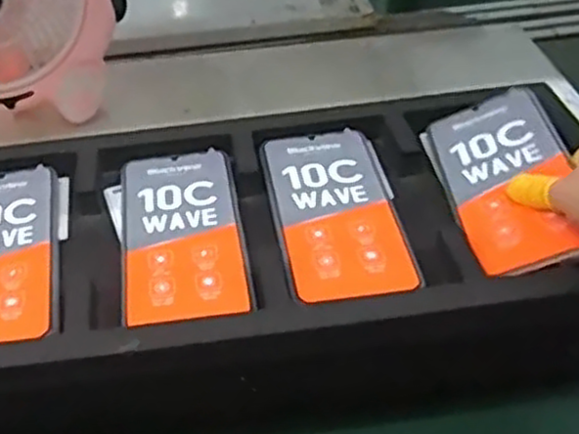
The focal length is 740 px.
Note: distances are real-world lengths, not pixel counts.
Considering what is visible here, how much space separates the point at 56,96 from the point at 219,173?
28.8 cm

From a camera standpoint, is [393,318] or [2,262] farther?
[2,262]

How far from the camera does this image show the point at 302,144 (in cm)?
55.5

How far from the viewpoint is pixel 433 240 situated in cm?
48.2

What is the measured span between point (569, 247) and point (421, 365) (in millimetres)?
110

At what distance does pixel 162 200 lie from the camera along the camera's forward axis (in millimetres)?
512

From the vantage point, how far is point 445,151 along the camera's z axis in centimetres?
54.5

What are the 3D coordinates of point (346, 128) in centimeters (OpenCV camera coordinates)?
(4.3, -6.7, 57.1)

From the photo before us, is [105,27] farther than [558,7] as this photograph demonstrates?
No

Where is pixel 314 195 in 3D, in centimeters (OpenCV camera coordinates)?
(1.7, -1.5, 51.3)

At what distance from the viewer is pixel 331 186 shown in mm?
519

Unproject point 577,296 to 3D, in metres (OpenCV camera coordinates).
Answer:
(0.161, 0.045, 0.429)

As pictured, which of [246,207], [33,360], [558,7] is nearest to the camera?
[33,360]

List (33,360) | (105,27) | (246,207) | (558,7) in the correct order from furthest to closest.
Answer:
1. (558,7)
2. (105,27)
3. (246,207)
4. (33,360)

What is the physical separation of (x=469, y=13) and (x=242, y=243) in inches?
23.29

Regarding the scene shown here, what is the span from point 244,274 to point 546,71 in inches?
19.42

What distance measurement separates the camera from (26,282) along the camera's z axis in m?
0.452

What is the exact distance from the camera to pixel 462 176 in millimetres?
521

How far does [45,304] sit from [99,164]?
142mm

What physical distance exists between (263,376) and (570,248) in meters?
0.192

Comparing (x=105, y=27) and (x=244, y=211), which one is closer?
(x=244, y=211)

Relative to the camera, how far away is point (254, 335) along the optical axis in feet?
1.336

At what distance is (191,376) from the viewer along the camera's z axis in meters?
0.426
